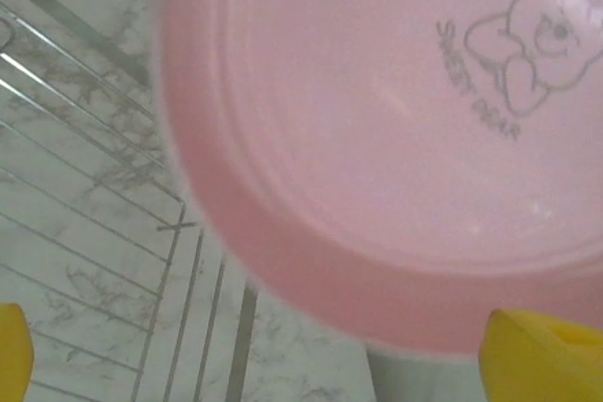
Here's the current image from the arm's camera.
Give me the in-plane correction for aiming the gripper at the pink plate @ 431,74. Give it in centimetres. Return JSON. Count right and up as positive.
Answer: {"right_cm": 4.6, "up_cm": 2.4}
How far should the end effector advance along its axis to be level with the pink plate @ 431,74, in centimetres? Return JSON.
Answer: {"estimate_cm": 6.9}
